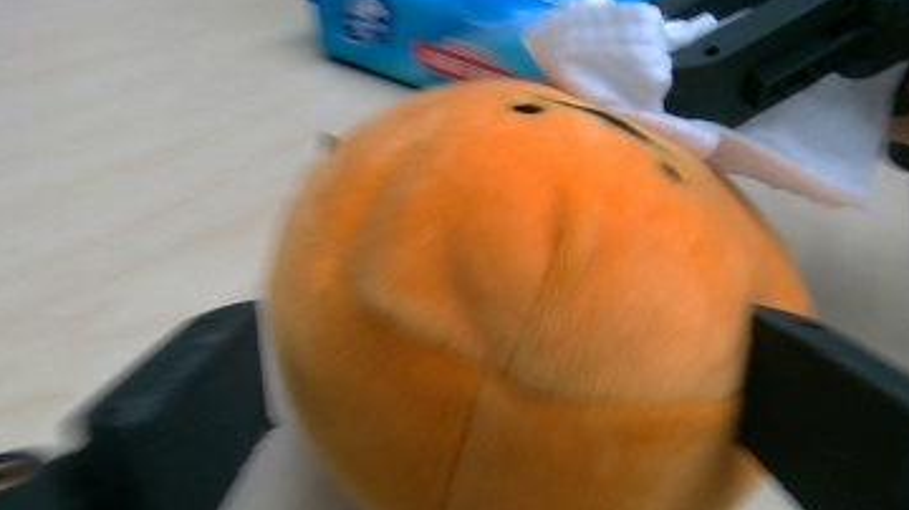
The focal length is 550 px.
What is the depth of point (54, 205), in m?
0.205
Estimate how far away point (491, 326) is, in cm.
8.2
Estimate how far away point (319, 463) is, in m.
0.154
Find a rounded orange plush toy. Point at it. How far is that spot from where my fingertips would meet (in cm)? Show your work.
Where the fingertips would meet: pixel (493, 327), depth: about 11.4 cm
Rounded orange plush toy: pixel (523, 273), depth: about 8.2 cm
Ahead = object depth - fingertip depth = 8.2 - 11.4 = -3.2 cm
Right of the fingertips: about 0.2 cm
Down from the fingertips: about -1.0 cm
Straight-line distance = sqrt(ahead^2 + right^2 + down^2) = sqrt((-3.2)^2 + 0.2^2 + (-1.0)^2) = 3.4 cm
